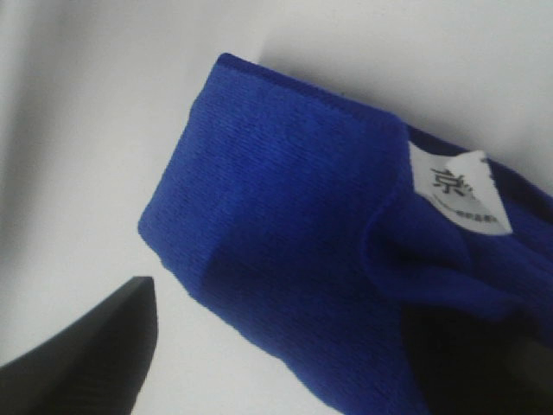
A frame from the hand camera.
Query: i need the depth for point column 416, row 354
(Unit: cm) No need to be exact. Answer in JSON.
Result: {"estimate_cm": 11}
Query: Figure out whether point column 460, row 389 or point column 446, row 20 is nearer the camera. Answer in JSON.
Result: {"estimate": "point column 460, row 389"}
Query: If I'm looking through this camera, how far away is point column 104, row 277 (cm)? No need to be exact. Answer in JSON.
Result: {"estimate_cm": 24}
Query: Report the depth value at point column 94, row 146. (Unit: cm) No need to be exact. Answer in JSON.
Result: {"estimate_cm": 24}
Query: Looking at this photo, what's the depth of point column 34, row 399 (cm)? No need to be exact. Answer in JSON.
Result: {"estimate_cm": 6}
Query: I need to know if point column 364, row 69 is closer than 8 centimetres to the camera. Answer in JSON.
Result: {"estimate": false}
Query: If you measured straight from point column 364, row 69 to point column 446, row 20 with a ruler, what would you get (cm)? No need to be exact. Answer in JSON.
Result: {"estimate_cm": 3}
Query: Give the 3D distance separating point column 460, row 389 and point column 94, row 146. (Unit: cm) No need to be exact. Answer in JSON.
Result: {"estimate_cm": 21}
